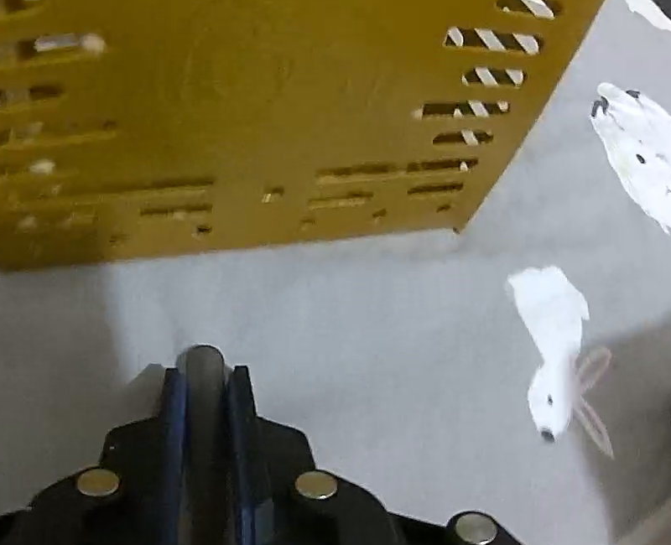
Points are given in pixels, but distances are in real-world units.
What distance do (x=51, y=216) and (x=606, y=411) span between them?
0.572 feet

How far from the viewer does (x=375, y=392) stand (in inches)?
5.24

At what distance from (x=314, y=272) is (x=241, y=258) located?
0.02 meters

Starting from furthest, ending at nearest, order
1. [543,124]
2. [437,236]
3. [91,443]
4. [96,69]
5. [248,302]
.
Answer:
[543,124] → [437,236] → [248,302] → [91,443] → [96,69]

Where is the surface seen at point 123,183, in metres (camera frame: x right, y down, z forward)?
(-0.046, -0.020, 0.106)

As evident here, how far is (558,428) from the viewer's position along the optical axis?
143mm

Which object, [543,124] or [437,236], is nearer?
[437,236]

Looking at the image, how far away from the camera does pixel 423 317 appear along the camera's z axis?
14.8cm

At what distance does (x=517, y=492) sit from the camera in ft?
0.43

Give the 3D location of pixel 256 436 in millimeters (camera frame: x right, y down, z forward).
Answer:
(-14, 31, 94)

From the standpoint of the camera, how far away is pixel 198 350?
124 millimetres

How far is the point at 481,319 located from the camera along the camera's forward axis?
153 mm

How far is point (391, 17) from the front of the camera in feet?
0.29

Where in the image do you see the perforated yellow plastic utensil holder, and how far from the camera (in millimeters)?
(222,33), 80 millimeters

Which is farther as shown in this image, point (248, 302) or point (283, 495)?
point (248, 302)

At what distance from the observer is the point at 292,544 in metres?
0.07

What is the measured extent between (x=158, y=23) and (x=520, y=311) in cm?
13.3

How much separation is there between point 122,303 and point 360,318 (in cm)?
6.4
